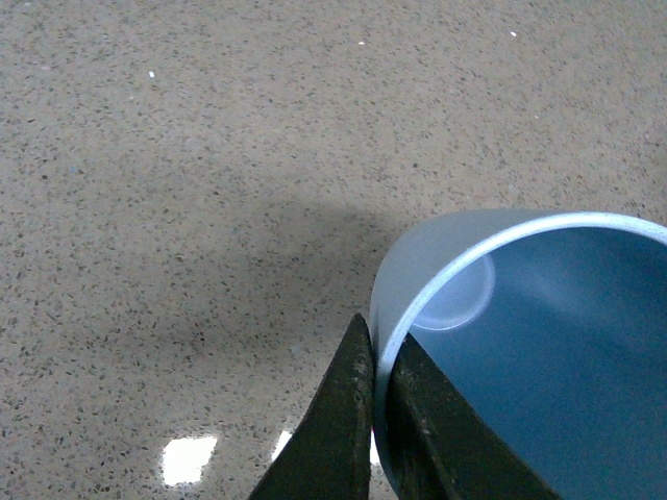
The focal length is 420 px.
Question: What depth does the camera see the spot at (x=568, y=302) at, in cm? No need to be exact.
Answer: About 14 cm.

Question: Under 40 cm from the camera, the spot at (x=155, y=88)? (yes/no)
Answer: Yes.

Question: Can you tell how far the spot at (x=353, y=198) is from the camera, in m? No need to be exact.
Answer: About 0.26 m.

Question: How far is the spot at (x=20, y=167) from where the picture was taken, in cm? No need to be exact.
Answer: About 22 cm.

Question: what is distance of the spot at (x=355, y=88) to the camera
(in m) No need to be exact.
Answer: About 0.28 m.

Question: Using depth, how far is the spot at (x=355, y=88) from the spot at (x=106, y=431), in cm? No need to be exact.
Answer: About 25 cm.

